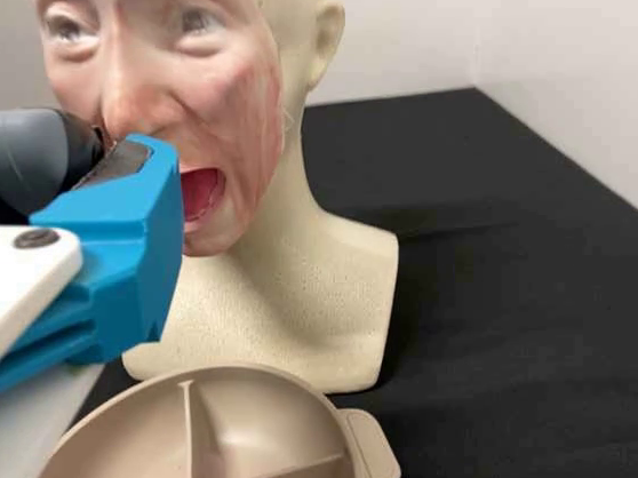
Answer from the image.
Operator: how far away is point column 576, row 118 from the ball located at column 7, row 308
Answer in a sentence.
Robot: No ball in view, so I can't say.
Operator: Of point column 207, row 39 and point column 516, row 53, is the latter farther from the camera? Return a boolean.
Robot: True
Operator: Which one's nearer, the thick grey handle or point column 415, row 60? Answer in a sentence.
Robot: Out of the thick grey handle and point column 415, row 60, closest to the camera is the thick grey handle.
